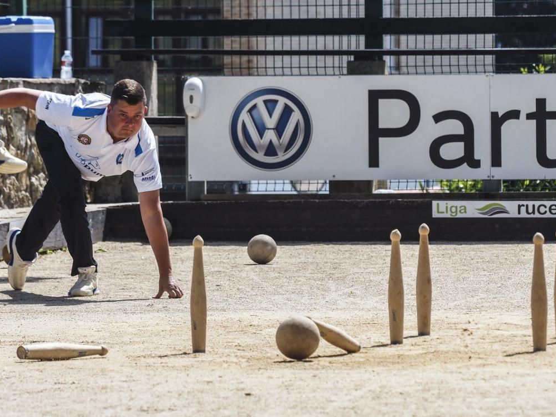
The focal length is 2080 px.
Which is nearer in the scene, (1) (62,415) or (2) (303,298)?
(1) (62,415)

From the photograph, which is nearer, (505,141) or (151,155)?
(151,155)

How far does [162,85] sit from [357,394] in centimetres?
2593

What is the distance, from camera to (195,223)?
2650 cm

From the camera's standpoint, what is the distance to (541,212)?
25489 mm

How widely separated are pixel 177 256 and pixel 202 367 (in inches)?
471

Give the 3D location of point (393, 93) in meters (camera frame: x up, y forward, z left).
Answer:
(1.44, 25.96, -1.44)

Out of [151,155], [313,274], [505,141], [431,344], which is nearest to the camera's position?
[431,344]

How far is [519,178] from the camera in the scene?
26020 millimetres

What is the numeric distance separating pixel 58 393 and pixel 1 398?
28 centimetres

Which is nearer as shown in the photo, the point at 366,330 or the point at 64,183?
the point at 366,330

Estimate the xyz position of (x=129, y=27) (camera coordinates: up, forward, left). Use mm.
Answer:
(2408, 27685, 1981)

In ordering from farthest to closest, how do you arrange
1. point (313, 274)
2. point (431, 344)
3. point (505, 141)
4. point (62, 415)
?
point (505, 141), point (313, 274), point (431, 344), point (62, 415)

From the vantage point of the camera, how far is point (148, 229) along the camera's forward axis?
54.8 feet

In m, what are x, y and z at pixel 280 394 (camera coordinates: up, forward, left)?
(-0.85, 9.50, -0.01)

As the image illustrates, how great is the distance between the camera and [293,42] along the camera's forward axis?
1361 inches

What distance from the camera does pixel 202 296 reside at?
1146 centimetres

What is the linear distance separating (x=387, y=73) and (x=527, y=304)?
1164cm

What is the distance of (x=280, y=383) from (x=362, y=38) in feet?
79.0

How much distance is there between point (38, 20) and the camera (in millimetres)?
26683

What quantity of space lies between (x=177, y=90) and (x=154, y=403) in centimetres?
2394

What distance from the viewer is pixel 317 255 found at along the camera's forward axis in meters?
23.2

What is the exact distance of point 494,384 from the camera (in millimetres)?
9603
